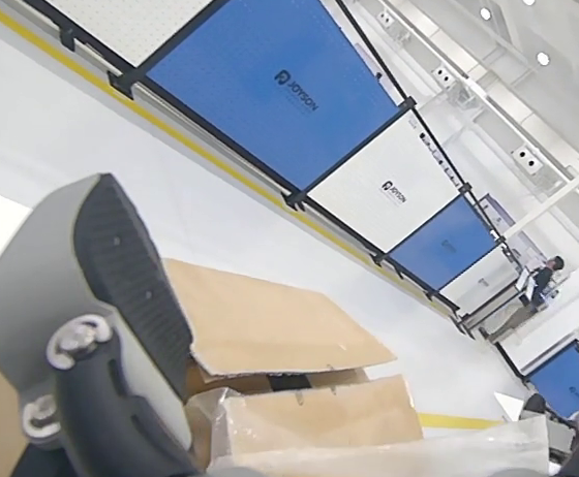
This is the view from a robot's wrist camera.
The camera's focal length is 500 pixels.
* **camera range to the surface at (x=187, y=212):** 93.3 inches
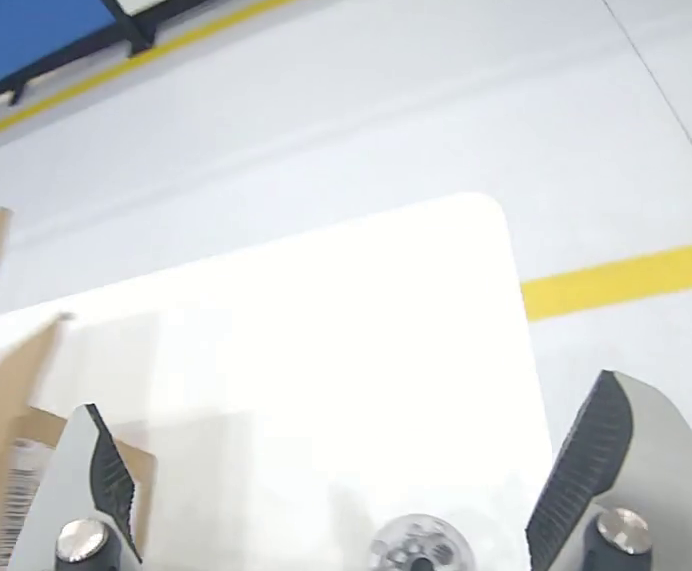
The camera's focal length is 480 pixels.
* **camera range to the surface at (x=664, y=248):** 39.1 inches
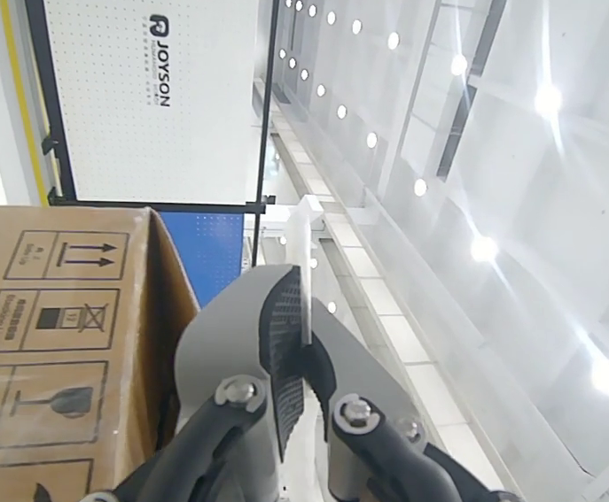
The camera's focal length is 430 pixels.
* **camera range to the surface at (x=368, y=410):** 3.3 inches
